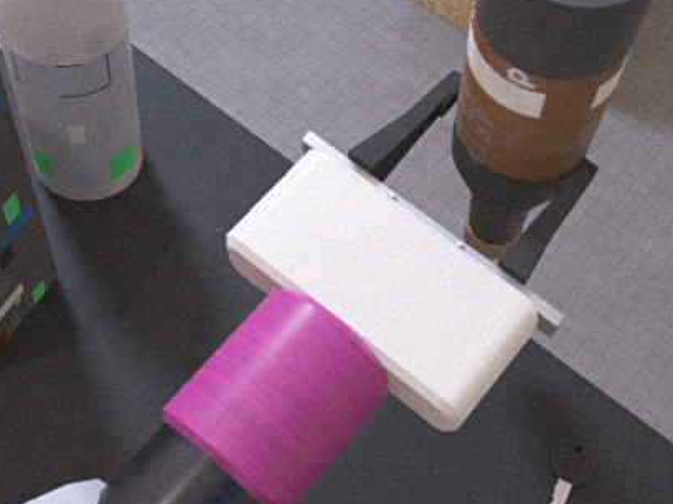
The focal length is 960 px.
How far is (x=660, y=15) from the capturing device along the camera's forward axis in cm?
178.2

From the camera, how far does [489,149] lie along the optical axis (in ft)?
1.281

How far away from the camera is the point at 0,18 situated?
48.2 centimetres

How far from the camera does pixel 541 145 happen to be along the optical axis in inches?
14.75

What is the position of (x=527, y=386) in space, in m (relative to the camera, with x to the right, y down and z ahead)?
(0.113, 0.080, 0.567)

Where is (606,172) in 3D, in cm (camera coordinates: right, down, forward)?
(44.7, -13.2, 157.5)

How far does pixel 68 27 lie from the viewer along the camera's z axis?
1.567ft

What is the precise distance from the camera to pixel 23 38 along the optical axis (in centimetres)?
48.3

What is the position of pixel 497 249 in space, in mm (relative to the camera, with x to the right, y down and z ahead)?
(84, -1, 502)

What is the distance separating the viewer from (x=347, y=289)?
367mm

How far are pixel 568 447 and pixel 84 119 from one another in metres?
0.327

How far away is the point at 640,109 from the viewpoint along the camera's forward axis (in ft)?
5.429

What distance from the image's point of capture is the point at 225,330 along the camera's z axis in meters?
0.566
